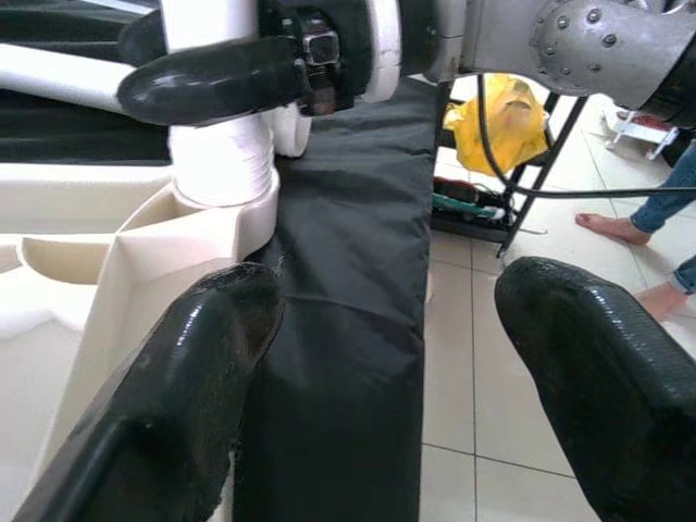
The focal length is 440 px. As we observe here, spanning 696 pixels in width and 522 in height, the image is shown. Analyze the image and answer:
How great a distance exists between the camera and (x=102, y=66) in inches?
11.94

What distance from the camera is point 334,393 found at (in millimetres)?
222

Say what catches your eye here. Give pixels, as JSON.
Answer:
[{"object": "tiled floor", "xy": [468, 327]}]

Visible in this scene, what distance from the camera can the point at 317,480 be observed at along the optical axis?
7.78 inches

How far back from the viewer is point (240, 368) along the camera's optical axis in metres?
0.080

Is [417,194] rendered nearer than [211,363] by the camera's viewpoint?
No

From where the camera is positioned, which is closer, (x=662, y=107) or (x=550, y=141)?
(x=662, y=107)

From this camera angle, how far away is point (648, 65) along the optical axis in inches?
6.96

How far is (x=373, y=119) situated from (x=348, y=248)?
163 millimetres

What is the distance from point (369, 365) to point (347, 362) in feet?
0.038

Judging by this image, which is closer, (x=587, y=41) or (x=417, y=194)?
(x=587, y=41)

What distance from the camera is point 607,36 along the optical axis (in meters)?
0.174

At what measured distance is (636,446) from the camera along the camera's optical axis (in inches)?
2.40

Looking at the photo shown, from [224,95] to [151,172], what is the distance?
111mm

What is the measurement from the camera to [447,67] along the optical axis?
0.183m

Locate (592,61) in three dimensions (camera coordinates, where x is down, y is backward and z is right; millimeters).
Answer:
(-83, -181, 98)

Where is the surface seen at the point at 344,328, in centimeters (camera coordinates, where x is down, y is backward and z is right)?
(3.6, -24.6, -0.4)

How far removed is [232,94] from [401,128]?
0.835 feet
